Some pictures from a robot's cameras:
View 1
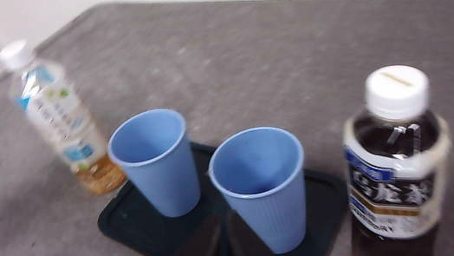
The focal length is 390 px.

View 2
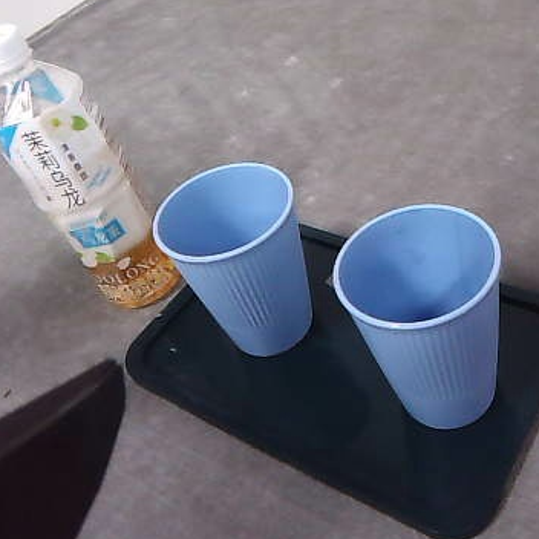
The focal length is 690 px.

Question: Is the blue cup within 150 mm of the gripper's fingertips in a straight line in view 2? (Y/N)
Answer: N

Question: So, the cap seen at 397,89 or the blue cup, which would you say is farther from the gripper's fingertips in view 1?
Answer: The blue cup

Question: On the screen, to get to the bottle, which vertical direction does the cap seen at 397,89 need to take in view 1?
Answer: Down

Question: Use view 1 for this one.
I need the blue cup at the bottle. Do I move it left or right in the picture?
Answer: Right

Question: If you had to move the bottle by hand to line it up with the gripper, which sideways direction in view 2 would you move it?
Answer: Right

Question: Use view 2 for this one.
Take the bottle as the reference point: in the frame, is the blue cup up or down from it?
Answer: Down

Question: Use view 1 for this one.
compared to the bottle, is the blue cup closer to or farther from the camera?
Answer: Farther

